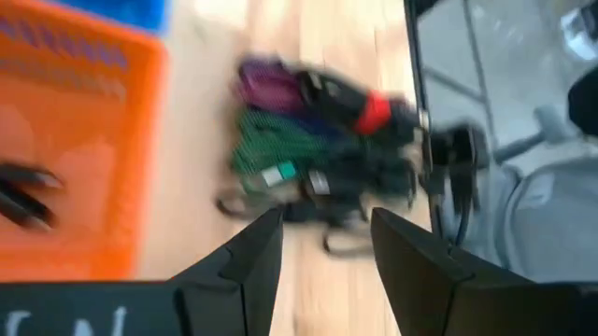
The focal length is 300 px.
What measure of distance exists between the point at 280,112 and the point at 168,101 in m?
0.075

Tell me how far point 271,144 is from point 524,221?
2.142ft

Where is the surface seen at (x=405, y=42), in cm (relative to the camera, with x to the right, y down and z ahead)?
(12.6, -15.6, 36.4)

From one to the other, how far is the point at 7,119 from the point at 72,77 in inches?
1.45

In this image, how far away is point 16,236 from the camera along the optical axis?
140 mm

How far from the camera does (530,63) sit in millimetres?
2855

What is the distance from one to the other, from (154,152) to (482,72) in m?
2.690

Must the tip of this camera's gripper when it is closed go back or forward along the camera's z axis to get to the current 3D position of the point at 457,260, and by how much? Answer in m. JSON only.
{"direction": "back", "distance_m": 0.043}

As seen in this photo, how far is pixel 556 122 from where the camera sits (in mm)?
688

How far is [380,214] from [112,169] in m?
0.150

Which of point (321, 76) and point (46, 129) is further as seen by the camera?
point (321, 76)

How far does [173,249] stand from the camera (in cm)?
17.7

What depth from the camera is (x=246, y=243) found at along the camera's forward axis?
3.00 inches

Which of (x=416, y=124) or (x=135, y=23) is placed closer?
(x=135, y=23)

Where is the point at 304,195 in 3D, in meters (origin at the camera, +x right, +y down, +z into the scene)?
(0.002, 0.018, 0.218)

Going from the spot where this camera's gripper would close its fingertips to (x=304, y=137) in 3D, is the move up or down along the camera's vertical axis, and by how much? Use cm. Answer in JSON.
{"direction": "up", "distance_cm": 4.3}

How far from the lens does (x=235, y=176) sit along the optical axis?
20.8 centimetres

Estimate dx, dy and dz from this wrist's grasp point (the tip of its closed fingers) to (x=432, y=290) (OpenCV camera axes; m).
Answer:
(0.019, 0.008, -0.043)

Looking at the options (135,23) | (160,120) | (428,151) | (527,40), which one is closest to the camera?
(135,23)

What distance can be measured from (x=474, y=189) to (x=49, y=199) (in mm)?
313

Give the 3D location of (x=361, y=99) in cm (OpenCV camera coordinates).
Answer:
(4.2, -5.1, 21.5)

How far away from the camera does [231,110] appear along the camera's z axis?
221mm

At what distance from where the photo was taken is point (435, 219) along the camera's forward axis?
0.972ft

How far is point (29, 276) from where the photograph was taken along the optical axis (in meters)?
0.138

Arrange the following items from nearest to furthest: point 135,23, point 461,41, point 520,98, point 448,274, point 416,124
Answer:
point 448,274 → point 135,23 → point 416,124 → point 461,41 → point 520,98

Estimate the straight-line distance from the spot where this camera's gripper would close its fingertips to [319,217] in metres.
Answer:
0.111

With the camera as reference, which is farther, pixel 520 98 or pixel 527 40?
pixel 527 40
